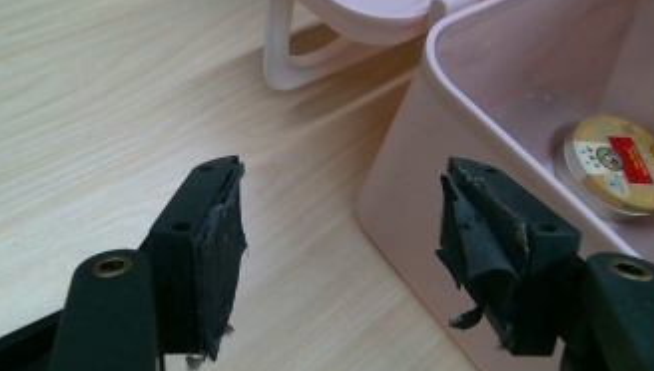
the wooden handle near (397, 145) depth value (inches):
Not in frame
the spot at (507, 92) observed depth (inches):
12.2
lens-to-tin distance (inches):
11.0
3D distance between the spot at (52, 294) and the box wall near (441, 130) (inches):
7.6
